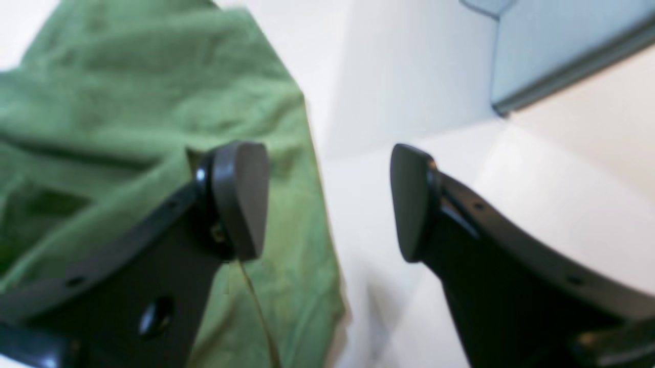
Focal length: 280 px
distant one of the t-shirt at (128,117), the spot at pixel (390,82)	spot at pixel (390,82)
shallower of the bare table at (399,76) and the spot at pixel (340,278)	spot at pixel (340,278)
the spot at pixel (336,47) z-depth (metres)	0.24
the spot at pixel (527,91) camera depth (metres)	0.24
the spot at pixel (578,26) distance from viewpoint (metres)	0.20
